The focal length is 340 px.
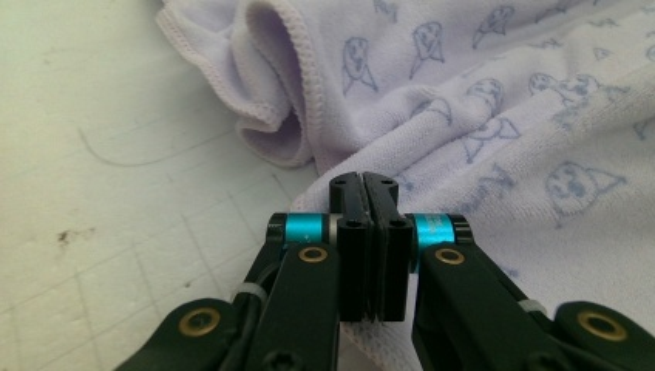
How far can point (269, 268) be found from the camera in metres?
0.077

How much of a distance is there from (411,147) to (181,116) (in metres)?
0.107

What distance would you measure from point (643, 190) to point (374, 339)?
0.130 m

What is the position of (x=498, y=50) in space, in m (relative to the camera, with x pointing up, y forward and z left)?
(0.076, 0.188, -0.097)

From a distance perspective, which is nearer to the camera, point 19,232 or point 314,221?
point 314,221

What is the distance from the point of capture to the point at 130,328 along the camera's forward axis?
107 mm

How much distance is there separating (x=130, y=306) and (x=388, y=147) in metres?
0.105

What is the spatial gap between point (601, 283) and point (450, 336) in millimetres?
82

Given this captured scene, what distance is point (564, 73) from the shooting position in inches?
7.03

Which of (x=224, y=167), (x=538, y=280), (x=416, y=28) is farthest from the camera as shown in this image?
(x=416, y=28)

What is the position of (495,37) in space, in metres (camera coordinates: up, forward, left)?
(0.084, 0.190, -0.097)

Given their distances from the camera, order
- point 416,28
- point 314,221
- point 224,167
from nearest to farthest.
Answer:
point 314,221 → point 224,167 → point 416,28

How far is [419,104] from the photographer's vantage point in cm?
15.1

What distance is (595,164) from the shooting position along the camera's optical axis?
0.141 meters

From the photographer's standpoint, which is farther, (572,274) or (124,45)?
(124,45)

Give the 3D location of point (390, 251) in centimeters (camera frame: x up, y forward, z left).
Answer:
(-1.5, 7.6, -1.5)

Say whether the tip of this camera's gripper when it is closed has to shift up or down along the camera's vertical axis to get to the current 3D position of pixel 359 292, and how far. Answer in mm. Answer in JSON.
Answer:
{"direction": "down", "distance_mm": 19}

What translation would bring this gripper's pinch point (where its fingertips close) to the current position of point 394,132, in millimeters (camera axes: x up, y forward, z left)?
(27, 19, -16)

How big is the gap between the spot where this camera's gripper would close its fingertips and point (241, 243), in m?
0.046

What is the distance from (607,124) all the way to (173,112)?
205mm

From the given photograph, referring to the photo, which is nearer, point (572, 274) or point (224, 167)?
point (572, 274)

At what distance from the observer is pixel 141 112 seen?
0.519ft

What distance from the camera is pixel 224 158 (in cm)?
14.5

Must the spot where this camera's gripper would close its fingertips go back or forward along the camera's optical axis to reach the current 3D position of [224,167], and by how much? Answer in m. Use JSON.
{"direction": "forward", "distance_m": 0.030}

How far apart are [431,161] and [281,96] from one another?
0.064 meters

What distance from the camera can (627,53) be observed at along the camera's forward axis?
19.2 cm

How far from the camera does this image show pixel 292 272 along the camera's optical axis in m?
0.066
